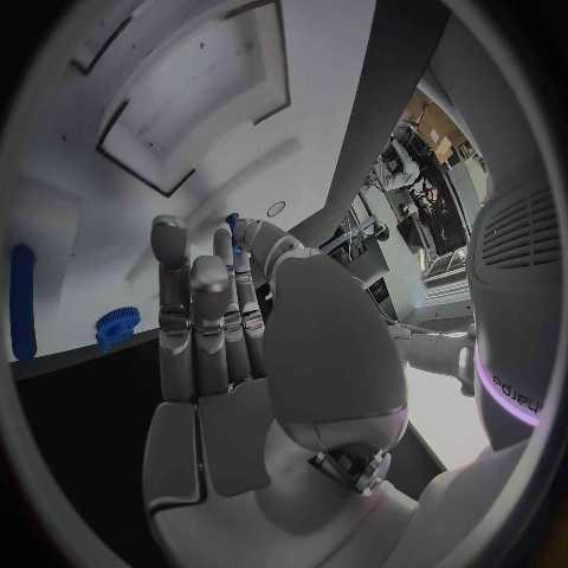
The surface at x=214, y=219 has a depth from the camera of 12 cm.
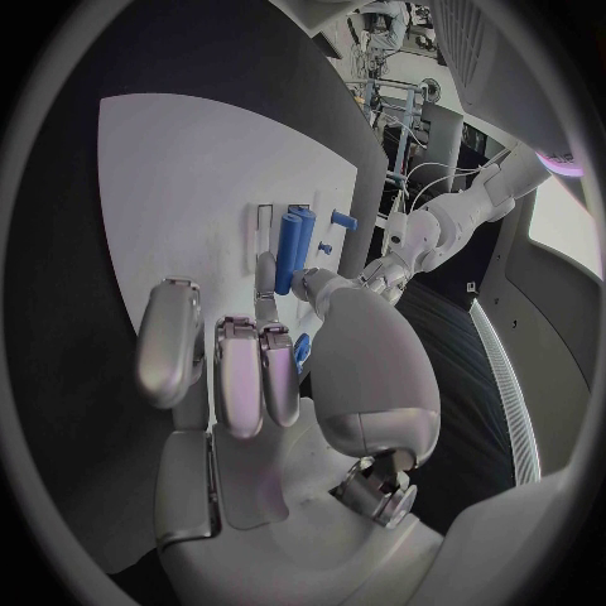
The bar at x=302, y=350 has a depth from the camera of 35 cm.
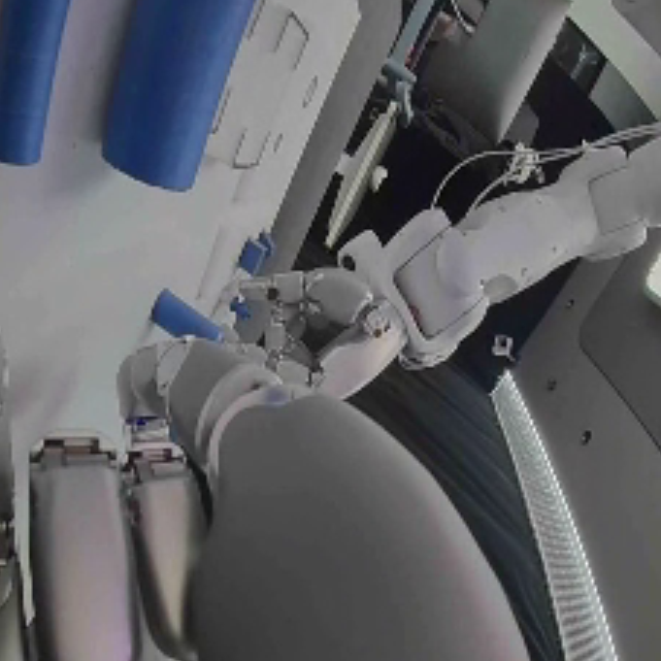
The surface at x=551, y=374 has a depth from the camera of 282 cm.
